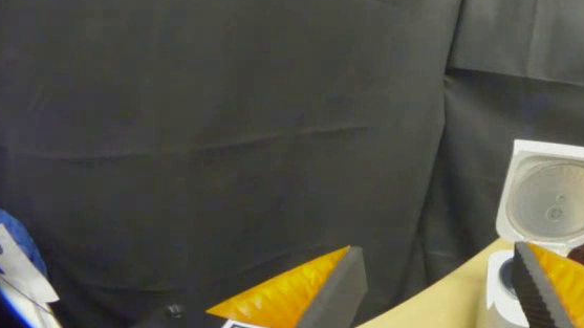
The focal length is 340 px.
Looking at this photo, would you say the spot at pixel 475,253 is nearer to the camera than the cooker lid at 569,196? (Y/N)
N

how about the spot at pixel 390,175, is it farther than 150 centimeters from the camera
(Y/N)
N

